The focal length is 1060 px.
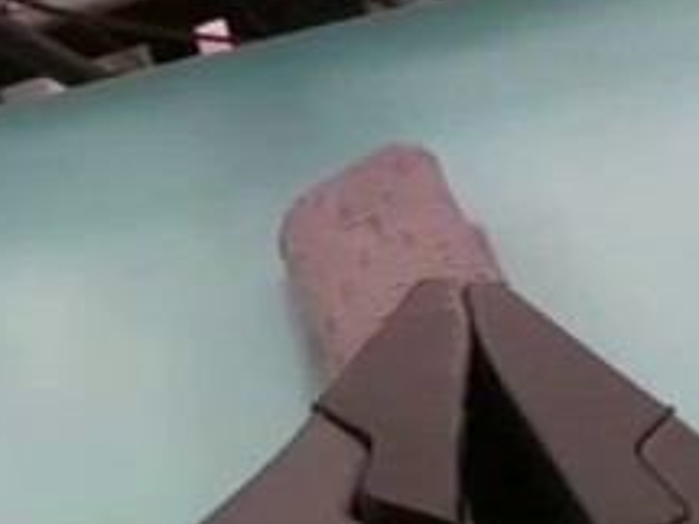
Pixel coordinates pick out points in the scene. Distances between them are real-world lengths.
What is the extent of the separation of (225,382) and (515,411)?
15.28 inches

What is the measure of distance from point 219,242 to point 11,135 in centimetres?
35.4

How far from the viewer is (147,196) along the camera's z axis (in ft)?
2.27

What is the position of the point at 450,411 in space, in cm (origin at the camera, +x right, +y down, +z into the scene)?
(0.7, 1.0, 7.6)

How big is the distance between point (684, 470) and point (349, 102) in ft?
2.35

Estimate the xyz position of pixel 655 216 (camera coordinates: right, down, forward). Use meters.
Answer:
(0.148, -0.023, 0.511)

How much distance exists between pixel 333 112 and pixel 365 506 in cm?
70.4

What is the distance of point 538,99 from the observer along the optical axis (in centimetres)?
69.9

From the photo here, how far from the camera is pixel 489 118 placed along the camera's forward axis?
0.68 m

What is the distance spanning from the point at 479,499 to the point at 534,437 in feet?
0.07

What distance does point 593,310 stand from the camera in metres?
0.45

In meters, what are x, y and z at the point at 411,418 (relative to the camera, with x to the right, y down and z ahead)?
(0.004, 0.011, 0.075)

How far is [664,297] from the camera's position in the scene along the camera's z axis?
44.6 centimetres

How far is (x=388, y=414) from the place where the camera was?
7.6cm

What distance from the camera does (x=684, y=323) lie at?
1.392 feet

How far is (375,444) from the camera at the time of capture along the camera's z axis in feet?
0.23

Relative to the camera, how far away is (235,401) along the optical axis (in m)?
0.45

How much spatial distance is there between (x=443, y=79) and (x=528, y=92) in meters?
0.08
